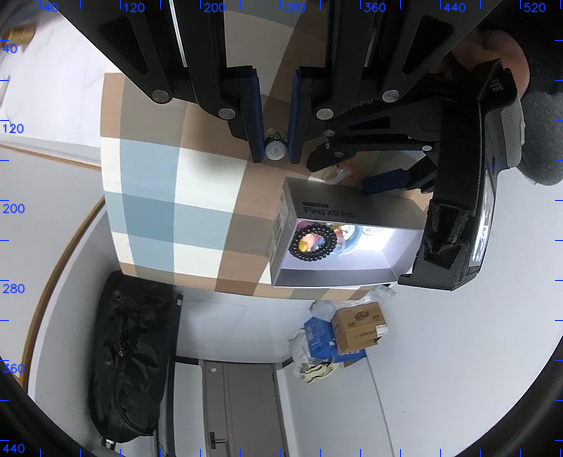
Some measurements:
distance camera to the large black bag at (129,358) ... 0.265 metres.
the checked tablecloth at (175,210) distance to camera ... 0.216 metres.
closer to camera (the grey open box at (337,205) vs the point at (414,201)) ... The grey open box at (337,205).
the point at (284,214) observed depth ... 0.200 metres.
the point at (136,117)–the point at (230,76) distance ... 0.143 metres.
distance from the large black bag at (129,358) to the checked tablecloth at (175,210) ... 0.321 metres.
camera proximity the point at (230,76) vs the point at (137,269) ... The point at (230,76).
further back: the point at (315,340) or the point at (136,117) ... The point at (315,340).
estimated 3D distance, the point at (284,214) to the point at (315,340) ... 1.319 metres.
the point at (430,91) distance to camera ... 0.073 metres.
